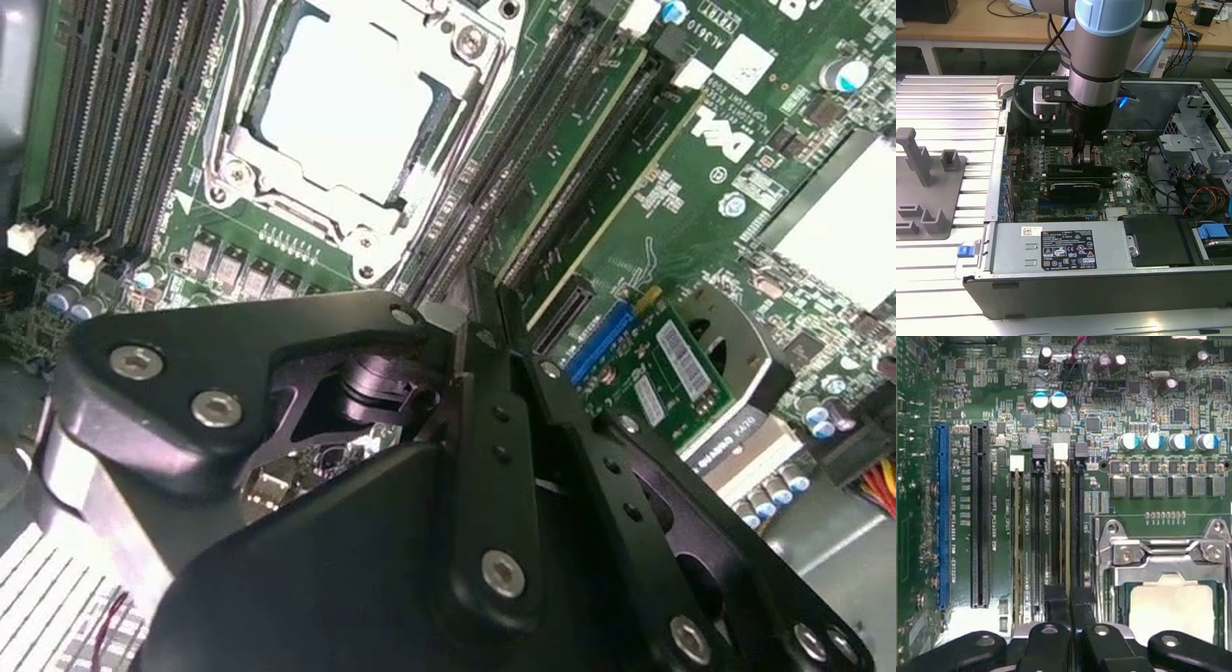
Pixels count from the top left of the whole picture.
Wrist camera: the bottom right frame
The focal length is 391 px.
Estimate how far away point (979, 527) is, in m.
0.20
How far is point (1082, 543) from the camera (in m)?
0.20
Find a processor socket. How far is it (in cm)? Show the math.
Location: (1167, 601)
Edges: (1130, 610), (1214, 607)
Span in the image = √((1214 - 1130)² + (610 - 607)²) = 84 px
True span ≈ 4.3 cm
Depth = focal length × true span / span in the image = 391 × 4.3 / 84 = 20.0 cm
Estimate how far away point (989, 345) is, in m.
0.20
